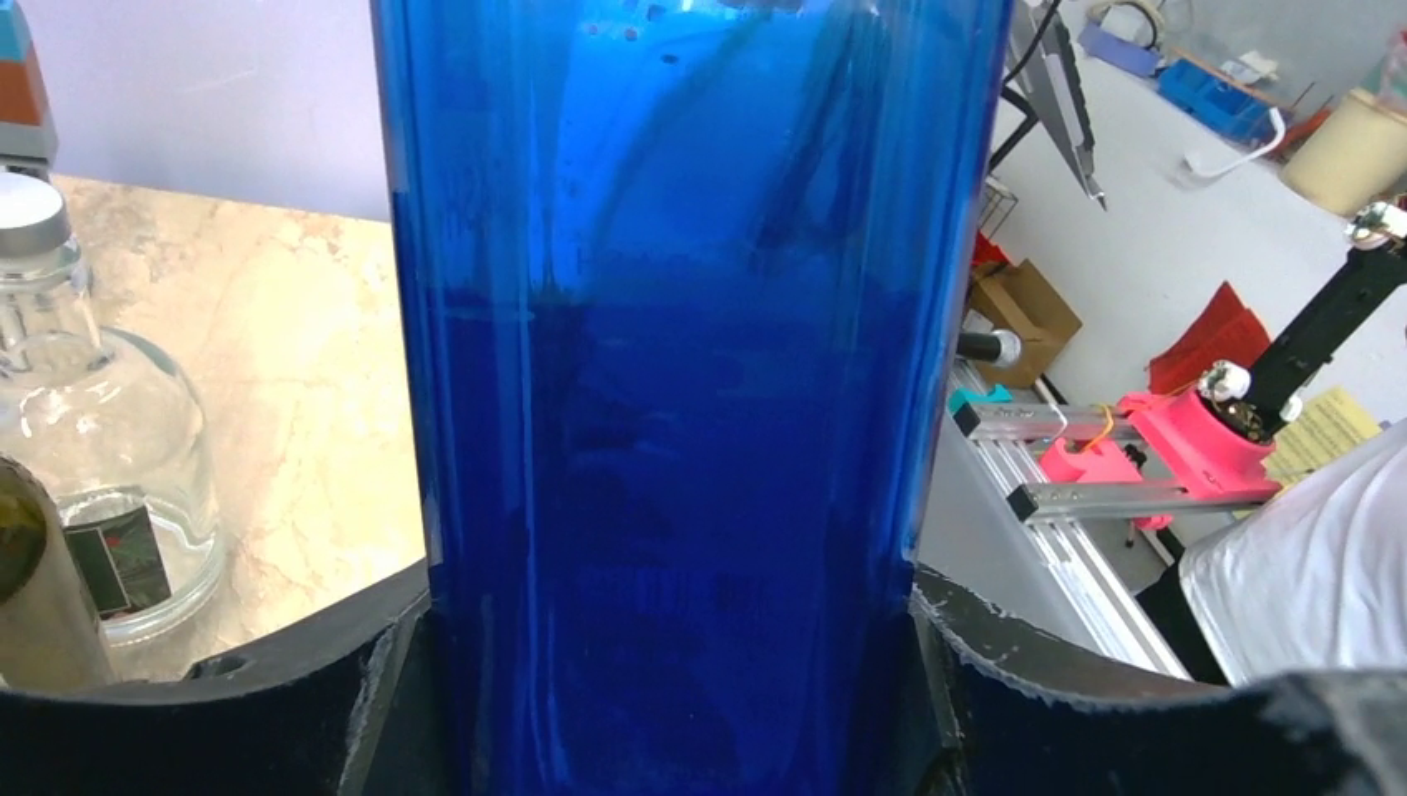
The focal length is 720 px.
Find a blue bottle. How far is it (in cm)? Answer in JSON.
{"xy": [686, 166], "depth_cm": 7.3}
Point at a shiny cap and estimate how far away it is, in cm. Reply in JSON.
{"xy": [37, 231], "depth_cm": 24.1}
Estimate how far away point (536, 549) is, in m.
0.09
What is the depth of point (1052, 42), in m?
0.57
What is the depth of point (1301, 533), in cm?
73.1
